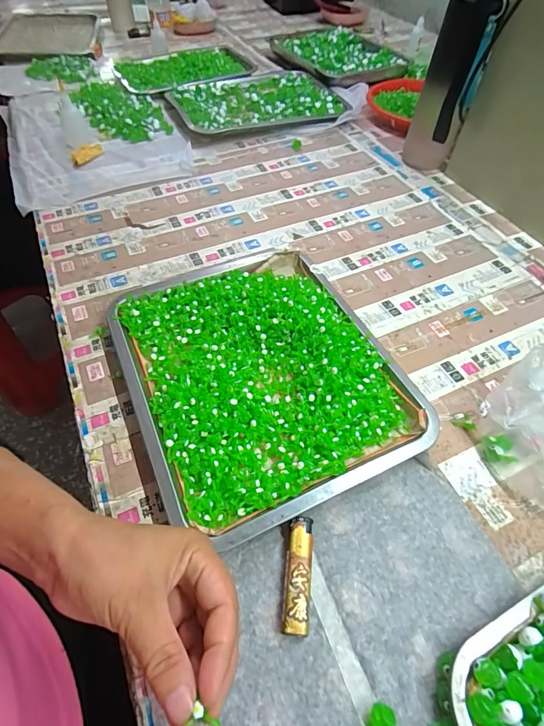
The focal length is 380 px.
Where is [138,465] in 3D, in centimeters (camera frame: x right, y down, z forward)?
(-12.2, 9.4, 34.9)

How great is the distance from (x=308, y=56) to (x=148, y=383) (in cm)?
98.8

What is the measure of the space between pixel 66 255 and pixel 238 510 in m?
0.43

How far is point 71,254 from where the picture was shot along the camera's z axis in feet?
1.76

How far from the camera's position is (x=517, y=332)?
46.0cm

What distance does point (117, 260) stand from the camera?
0.53m

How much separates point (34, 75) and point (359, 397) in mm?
1224

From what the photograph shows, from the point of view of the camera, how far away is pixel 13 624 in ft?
1.03

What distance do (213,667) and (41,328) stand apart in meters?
1.47

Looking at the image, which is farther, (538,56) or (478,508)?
(538,56)

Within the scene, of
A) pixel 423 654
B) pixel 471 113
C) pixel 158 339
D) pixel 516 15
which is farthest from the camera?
pixel 471 113

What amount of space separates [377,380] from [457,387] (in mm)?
97

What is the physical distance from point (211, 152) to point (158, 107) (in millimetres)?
246

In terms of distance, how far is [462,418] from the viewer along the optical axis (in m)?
0.39

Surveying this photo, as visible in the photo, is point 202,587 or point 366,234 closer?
point 202,587

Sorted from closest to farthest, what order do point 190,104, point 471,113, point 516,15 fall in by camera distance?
point 516,15
point 471,113
point 190,104

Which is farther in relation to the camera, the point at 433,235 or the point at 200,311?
the point at 433,235

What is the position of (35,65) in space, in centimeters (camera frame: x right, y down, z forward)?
(-63.1, -79.2, 101.5)

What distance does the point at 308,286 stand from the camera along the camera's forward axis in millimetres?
458

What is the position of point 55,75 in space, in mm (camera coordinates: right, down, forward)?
(-566, -753, 998)

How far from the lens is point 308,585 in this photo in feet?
0.94

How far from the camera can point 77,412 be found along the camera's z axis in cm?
38.2

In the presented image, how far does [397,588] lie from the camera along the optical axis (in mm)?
299
